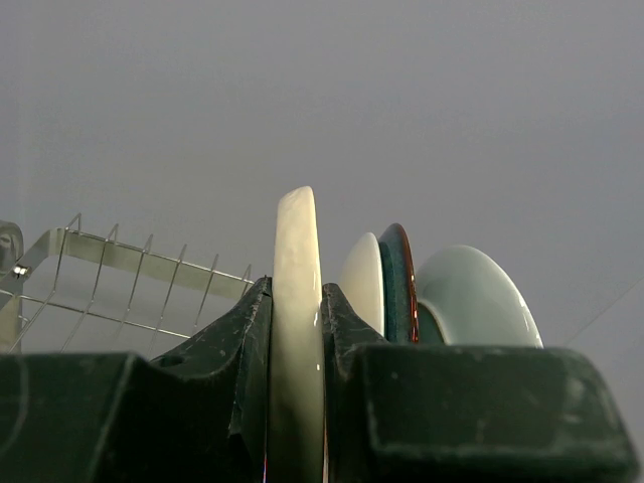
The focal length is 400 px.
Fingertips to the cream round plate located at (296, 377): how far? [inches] 1.8
